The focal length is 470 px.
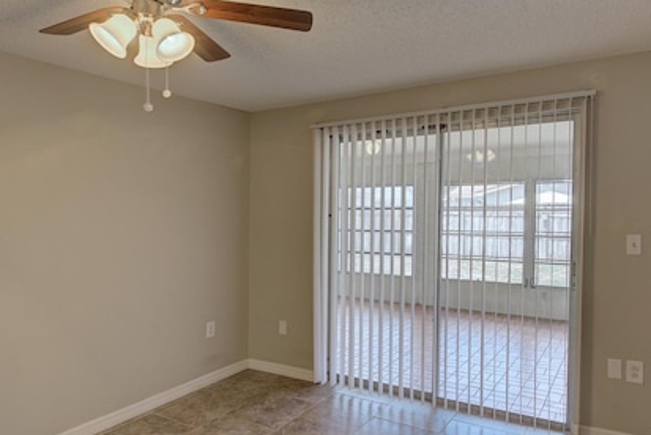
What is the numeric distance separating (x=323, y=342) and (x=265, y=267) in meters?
0.88

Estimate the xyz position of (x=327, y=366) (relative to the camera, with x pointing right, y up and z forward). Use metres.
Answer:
(0.02, -1.24, 3.86)

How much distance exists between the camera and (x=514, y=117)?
2934 millimetres

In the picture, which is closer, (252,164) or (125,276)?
(125,276)

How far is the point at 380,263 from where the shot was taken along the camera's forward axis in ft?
11.6

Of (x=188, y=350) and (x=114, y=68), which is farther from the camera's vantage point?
(x=188, y=350)

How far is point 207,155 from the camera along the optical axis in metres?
3.92

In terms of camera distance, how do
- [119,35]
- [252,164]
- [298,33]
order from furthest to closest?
[252,164] → [298,33] → [119,35]

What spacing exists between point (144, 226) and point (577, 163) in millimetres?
2937

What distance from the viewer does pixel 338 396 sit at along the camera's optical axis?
358 centimetres

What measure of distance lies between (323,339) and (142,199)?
176 cm

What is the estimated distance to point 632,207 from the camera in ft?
8.51

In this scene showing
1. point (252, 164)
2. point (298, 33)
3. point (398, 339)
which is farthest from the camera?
point (252, 164)

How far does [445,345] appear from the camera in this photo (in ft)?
10.7

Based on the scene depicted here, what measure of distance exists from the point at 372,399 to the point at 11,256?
253cm

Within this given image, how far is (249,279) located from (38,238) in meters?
1.80

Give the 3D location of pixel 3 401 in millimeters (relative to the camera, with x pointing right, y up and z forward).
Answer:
(-1787, -1033, 2727)

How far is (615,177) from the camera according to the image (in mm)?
2645

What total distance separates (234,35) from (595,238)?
7.72 ft

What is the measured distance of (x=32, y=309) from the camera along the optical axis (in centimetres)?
286

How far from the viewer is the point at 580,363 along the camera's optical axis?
2715 millimetres

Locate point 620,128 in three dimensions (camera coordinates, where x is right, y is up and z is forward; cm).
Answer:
(174, 52, 264)

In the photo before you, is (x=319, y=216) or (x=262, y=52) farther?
(x=319, y=216)
